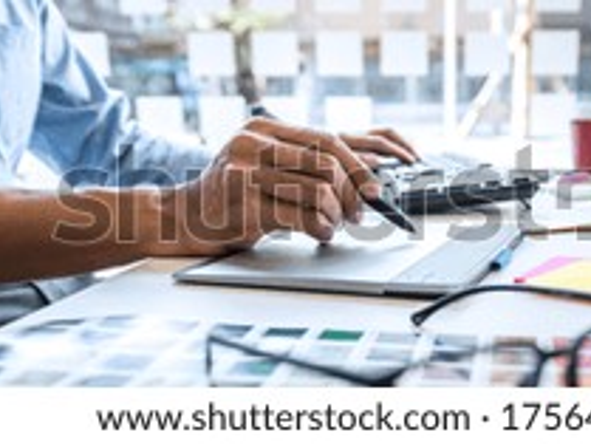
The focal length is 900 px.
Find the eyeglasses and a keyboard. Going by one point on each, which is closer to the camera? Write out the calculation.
Eyeglasses: pixel (501, 360), depth ≈ 41.4 cm
Keyboard: pixel (453, 185), depth ≈ 83.0 cm
Depths: 41.4 < 83.0
Answer: eyeglasses
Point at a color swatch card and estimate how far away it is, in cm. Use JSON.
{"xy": [323, 346], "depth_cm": 43.4}
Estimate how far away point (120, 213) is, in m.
0.599
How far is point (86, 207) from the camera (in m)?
0.588
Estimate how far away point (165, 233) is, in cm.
60.5
